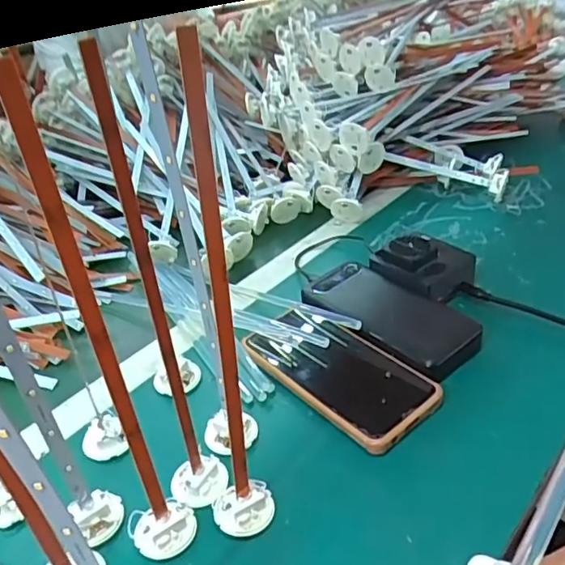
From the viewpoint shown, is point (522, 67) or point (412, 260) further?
point (522, 67)

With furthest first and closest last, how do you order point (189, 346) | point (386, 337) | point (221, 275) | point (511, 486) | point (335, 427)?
1. point (189, 346)
2. point (386, 337)
3. point (335, 427)
4. point (511, 486)
5. point (221, 275)

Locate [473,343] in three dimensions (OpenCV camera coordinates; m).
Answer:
(0.154, 0.049, 0.465)

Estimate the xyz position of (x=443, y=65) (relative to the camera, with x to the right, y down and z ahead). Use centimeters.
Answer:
(20.4, -27.3, 72.8)

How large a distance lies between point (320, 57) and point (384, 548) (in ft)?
1.88

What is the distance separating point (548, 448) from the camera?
0.42m

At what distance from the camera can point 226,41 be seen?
2.752 ft

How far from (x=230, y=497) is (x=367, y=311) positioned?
0.656ft

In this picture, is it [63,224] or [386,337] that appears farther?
[386,337]

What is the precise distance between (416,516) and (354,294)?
20.7 centimetres

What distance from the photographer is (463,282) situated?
0.54 m

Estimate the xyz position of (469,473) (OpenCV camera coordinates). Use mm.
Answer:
(127, 130, 392)

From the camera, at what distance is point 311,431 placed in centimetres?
43.2

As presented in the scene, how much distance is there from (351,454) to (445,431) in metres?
0.07

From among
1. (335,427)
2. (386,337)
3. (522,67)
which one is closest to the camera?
(335,427)

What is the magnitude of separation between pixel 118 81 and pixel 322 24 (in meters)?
0.28

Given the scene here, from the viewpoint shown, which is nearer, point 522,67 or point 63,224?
point 63,224

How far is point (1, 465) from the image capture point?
0.29m

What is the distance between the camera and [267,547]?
0.36 meters

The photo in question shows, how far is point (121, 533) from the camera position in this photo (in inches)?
14.66

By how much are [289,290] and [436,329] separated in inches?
5.83

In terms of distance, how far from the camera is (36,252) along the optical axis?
612mm

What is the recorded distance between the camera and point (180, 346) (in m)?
0.53
